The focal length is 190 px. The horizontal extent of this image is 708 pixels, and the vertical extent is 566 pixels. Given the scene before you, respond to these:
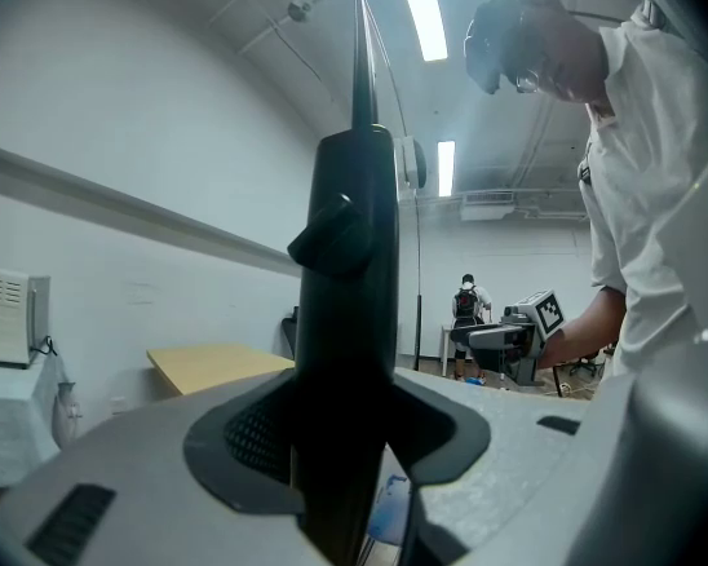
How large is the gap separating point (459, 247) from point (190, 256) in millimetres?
4418

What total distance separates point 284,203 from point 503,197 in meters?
3.704

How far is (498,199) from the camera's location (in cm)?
303.1

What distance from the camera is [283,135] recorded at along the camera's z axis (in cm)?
157.9

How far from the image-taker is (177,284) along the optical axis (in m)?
0.910

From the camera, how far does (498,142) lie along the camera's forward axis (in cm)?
218.9

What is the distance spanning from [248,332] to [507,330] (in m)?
1.609

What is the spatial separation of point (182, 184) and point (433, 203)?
412.1cm

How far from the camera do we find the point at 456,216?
397.7cm

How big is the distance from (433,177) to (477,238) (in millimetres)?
1637

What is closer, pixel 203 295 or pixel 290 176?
pixel 203 295

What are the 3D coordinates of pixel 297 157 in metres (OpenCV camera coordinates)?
(-0.578, -1.347, 1.801)

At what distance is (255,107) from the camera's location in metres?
1.215

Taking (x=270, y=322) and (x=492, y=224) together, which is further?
(x=492, y=224)

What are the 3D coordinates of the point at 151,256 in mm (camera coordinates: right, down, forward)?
(-1118, -140, 761)

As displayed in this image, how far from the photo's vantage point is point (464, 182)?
325.0 cm

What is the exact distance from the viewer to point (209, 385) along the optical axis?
562 mm

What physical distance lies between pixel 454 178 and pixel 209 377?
4220 mm

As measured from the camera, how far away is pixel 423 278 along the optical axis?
4064 mm

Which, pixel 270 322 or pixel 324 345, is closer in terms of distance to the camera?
pixel 324 345

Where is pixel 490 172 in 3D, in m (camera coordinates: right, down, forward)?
(2.466, -1.925, 2.863)

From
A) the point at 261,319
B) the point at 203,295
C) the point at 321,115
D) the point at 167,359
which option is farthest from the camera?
the point at 321,115

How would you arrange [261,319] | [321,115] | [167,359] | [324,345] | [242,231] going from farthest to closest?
1. [321,115]
2. [261,319]
3. [242,231]
4. [167,359]
5. [324,345]
